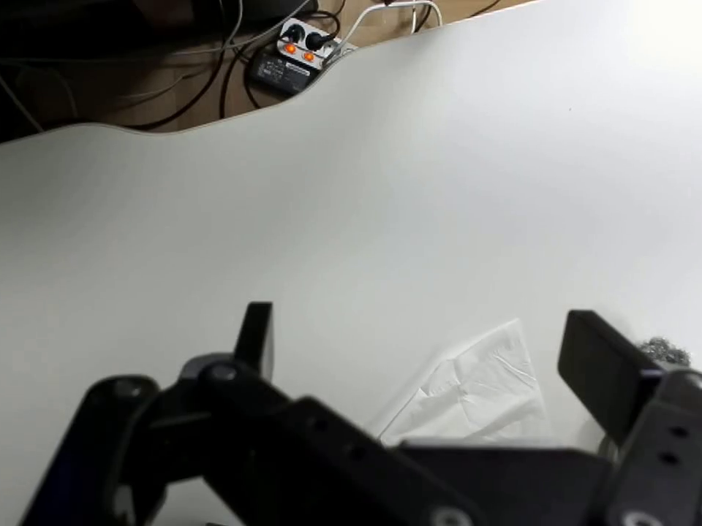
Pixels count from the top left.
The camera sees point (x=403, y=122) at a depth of 54cm.
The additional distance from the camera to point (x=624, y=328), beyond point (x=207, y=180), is 19cm.
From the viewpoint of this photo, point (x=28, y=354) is 51cm away.
